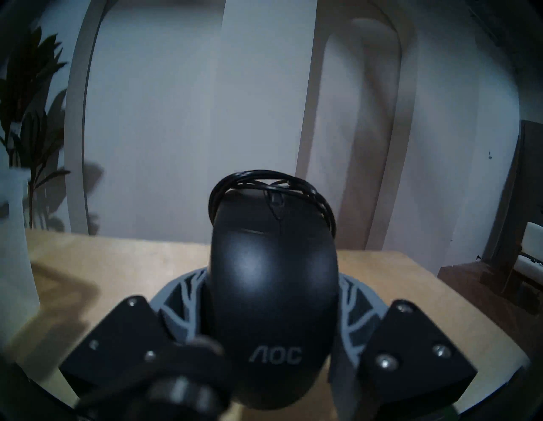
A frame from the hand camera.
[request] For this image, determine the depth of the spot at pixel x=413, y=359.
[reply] 5.0 centimeters
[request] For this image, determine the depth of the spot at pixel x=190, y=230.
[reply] 135.3 centimeters
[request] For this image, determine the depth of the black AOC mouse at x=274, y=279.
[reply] 7.8 centimeters
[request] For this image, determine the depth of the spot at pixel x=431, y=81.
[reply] 122.8 centimeters
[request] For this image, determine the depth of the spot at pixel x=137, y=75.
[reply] 104.0 centimeters
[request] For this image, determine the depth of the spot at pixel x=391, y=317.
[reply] 6.6 centimeters
